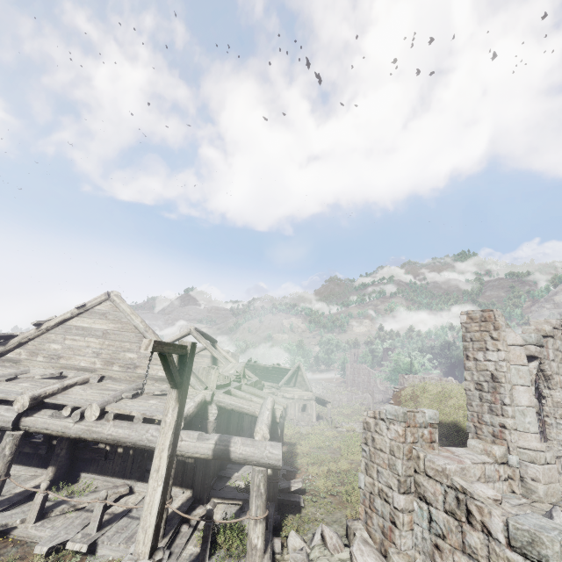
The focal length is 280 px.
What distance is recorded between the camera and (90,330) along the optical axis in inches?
421

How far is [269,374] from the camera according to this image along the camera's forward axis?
123 feet

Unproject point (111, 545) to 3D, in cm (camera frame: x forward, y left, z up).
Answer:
(641, 386, -604)

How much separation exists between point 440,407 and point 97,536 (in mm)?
15945

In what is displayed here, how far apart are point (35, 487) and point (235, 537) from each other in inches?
235

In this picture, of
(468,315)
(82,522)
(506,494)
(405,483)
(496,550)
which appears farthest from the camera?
(468,315)

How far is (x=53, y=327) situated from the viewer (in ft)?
35.3

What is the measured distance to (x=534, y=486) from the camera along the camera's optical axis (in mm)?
7824

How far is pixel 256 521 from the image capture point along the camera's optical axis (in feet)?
21.7

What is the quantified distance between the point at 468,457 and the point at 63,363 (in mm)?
13726

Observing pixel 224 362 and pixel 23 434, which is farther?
pixel 224 362

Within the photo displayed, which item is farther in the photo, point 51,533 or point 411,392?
point 411,392

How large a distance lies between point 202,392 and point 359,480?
18.2 feet

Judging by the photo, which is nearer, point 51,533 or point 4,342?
point 51,533

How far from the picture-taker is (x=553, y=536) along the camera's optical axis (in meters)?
4.24

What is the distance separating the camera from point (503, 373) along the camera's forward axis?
29.3 ft

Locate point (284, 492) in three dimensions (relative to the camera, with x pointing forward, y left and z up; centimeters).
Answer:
(965, -14, -725)

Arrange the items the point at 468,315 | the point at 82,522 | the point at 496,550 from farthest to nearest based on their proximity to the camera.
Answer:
the point at 468,315
the point at 82,522
the point at 496,550

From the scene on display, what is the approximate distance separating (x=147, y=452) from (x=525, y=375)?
12.4 meters

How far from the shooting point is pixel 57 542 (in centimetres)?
623

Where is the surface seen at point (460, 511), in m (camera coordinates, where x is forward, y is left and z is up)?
(5.36, -3.42, -4.40)

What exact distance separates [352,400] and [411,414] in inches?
2048

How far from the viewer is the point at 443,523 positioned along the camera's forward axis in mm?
5559
